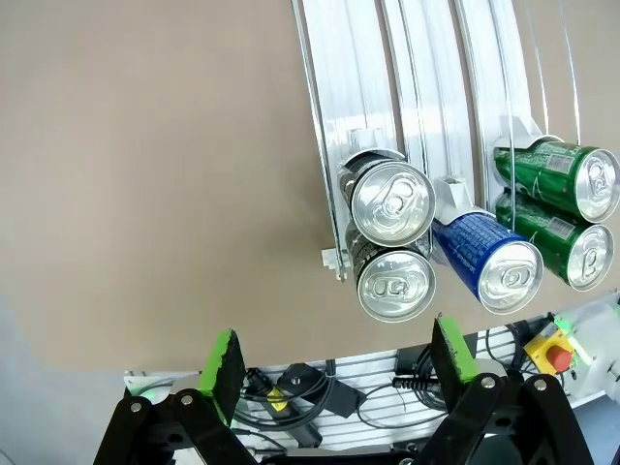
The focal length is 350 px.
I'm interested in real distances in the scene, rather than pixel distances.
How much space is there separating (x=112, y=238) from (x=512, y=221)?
39.7cm

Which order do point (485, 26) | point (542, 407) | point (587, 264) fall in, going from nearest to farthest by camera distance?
1. point (542, 407)
2. point (587, 264)
3. point (485, 26)

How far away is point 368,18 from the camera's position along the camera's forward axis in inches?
10.70

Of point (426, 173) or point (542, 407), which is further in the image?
point (426, 173)

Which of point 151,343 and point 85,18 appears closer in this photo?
point 85,18

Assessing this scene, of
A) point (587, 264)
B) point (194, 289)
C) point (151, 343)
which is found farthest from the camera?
point (151, 343)

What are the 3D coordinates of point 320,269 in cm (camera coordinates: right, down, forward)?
(1.1, 3.3, 35.3)

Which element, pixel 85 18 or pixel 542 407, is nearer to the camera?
pixel 542 407

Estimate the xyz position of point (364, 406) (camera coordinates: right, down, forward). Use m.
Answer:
(0.102, 0.312, 0.589)

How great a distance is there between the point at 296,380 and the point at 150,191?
39.0 cm

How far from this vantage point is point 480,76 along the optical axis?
28.4 centimetres

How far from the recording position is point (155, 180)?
327mm

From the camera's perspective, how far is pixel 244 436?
56.1 centimetres

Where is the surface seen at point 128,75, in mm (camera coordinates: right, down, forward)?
(-181, -162, 294)

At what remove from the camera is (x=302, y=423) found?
1.824ft

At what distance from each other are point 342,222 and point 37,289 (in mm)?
413

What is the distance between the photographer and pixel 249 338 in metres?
0.38

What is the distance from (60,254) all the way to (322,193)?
0.32 meters

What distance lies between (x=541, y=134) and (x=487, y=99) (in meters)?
0.07

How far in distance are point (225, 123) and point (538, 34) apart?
13.40 inches

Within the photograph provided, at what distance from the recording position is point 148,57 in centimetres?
28.9

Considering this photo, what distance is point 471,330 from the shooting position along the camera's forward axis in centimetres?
37.4

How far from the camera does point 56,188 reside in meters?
0.33
